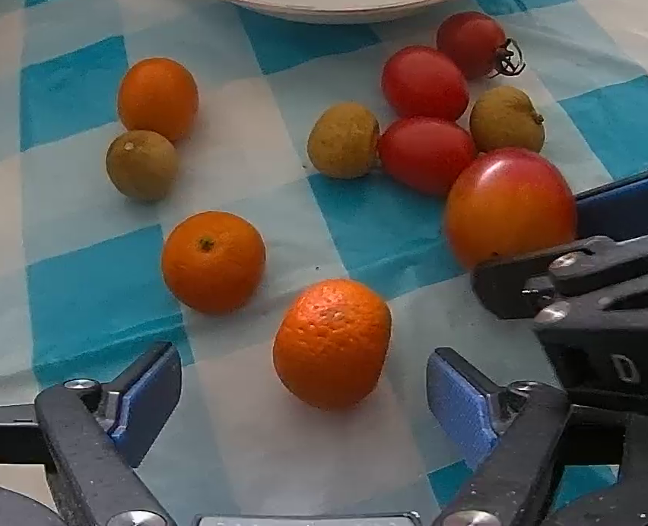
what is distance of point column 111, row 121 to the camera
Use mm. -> around 226 millimetres
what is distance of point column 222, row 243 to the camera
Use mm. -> around 172 millimetres
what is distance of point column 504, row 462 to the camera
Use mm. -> around 76 millimetres
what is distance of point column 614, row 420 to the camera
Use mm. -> around 89 millimetres
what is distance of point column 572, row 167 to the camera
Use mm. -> around 208 millimetres
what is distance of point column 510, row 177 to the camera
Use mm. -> around 163 millimetres
